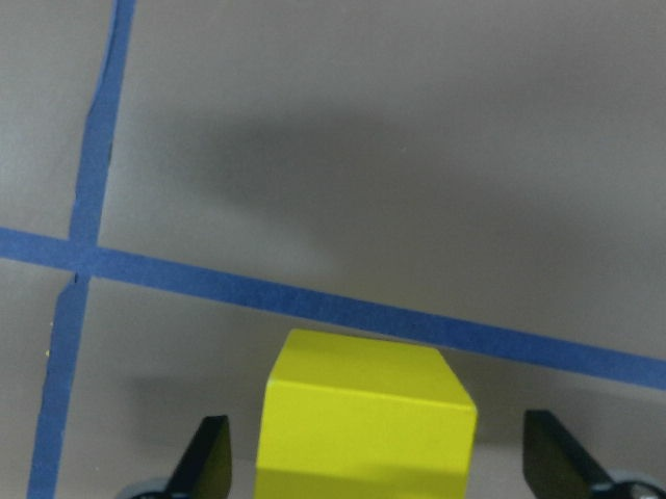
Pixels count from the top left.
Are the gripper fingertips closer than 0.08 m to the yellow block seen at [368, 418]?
yep
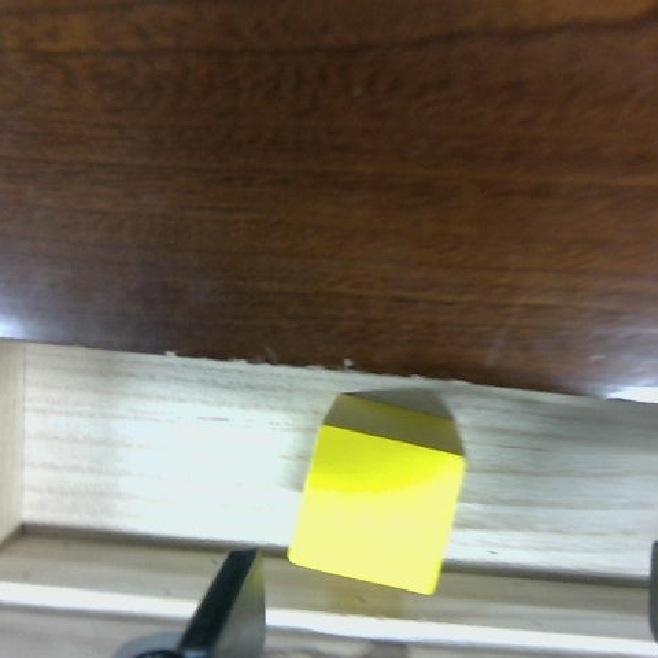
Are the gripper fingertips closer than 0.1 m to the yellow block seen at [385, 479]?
yep
